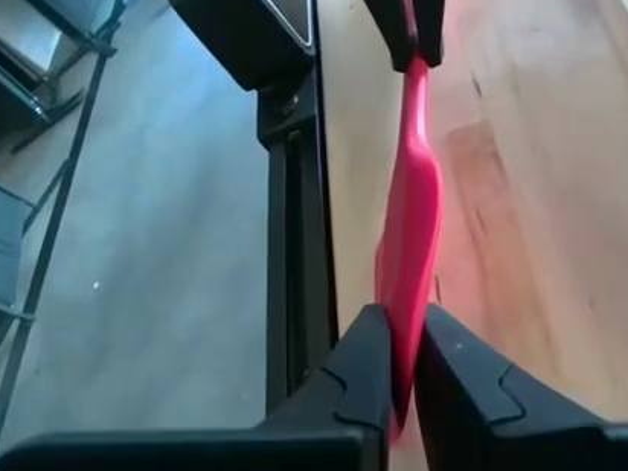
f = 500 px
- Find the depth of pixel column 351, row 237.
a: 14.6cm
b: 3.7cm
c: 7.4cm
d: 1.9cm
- a: 14.6cm
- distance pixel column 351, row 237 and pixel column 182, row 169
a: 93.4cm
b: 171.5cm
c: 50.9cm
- b: 171.5cm
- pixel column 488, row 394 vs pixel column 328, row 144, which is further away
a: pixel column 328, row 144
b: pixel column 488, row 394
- a: pixel column 328, row 144
